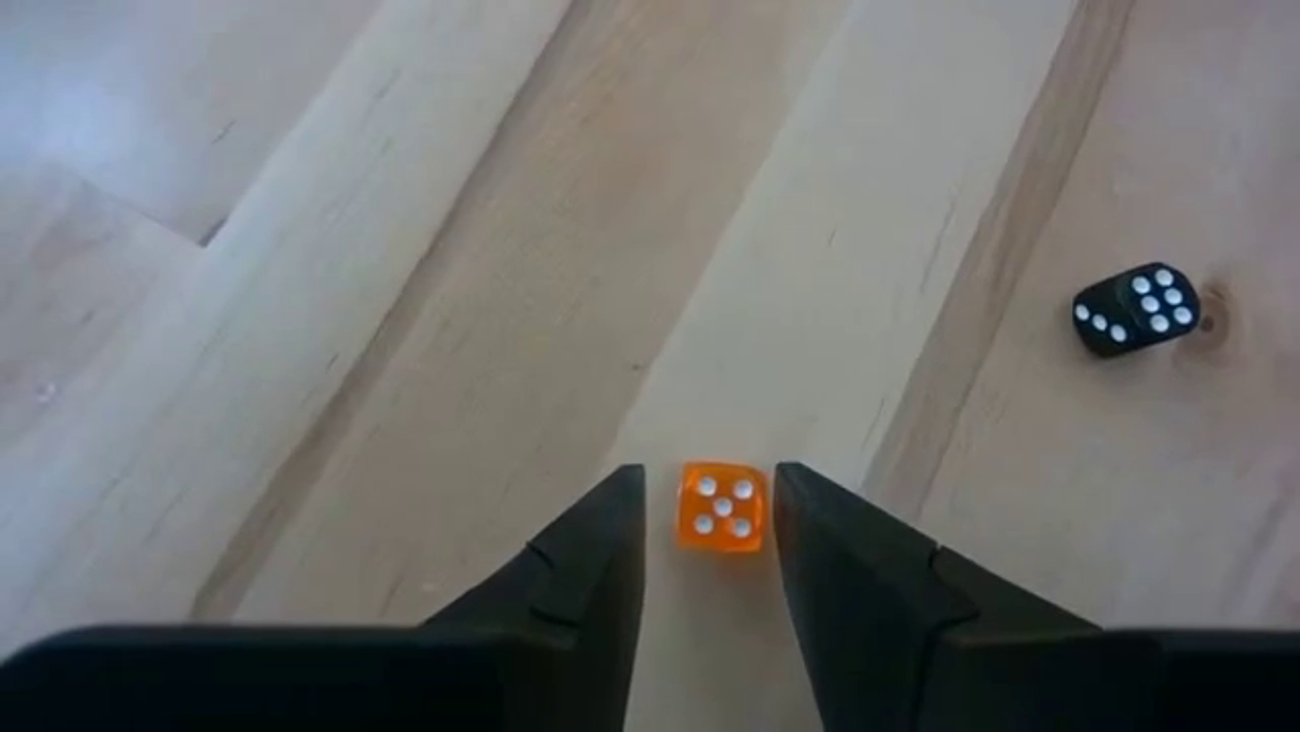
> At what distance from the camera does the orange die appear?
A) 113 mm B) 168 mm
A
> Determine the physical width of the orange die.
14 mm.
